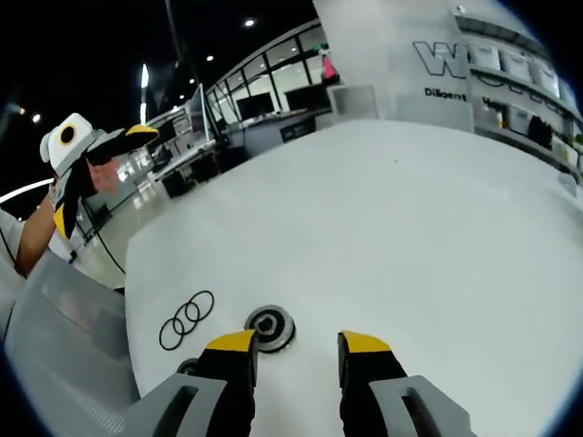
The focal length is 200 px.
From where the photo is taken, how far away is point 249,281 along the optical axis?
217mm

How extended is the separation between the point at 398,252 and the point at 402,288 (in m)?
0.048

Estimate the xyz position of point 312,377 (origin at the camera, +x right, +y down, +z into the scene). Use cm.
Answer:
(1.5, 11.8, 11.5)

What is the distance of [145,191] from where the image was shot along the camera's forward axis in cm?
419.6

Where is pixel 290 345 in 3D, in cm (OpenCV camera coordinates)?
(-0.2, 10.5, 14.2)

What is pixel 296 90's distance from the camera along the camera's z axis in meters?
2.984

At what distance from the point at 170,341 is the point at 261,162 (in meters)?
0.564

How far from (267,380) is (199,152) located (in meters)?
0.712

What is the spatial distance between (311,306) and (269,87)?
14.829 feet

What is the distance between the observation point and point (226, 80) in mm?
4106

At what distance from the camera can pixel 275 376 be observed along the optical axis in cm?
12.1

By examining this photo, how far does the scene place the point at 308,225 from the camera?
0.911ft

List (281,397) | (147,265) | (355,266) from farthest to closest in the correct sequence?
(147,265)
(355,266)
(281,397)

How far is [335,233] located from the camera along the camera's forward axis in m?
0.248

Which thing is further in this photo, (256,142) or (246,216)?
(256,142)

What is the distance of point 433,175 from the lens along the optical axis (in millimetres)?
312

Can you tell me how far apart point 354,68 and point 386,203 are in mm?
2399

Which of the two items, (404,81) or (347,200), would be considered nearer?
(347,200)

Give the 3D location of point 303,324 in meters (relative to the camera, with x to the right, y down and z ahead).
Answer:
(0.010, 0.092, 0.157)

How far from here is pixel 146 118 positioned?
3690 millimetres

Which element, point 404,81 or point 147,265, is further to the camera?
point 404,81

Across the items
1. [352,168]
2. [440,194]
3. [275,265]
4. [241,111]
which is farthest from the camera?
[241,111]

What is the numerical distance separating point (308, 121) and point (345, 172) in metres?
2.007
